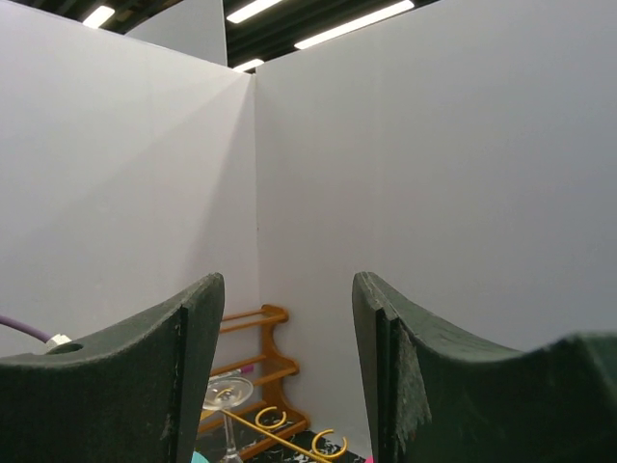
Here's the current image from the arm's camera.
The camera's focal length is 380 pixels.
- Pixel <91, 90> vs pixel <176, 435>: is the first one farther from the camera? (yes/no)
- Yes
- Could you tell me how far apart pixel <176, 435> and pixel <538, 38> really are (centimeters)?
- ~76 cm
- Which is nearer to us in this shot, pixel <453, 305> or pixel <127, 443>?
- Pixel <127, 443>
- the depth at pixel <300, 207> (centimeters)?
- ~98 cm
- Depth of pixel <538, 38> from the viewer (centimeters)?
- ~61 cm
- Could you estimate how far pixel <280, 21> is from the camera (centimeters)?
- ~308 cm
